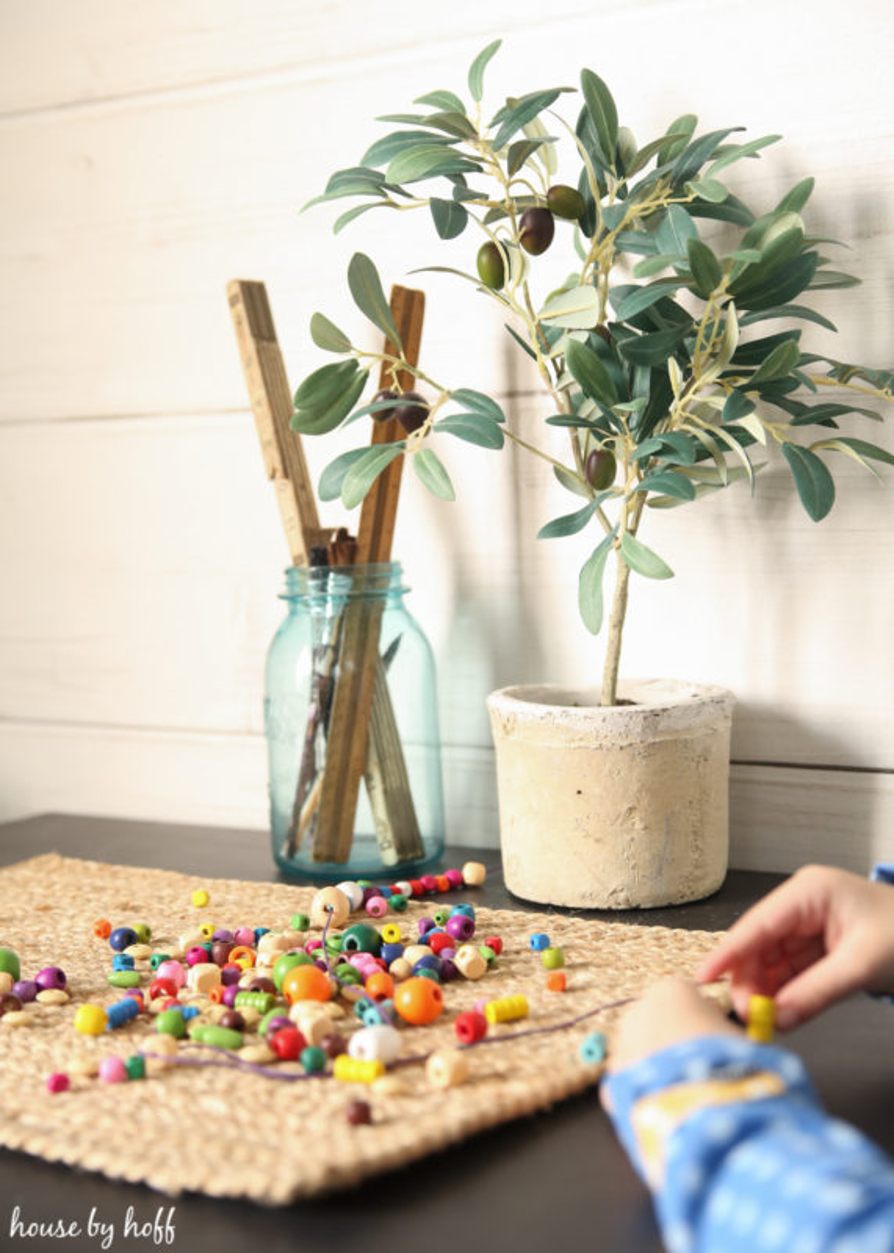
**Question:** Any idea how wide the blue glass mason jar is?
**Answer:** About 101 mm.

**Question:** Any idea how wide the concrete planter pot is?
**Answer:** About 123 mm.

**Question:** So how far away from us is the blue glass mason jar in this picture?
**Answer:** Roughly 1165 mm.

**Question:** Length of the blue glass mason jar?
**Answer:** Probably 185 mm.

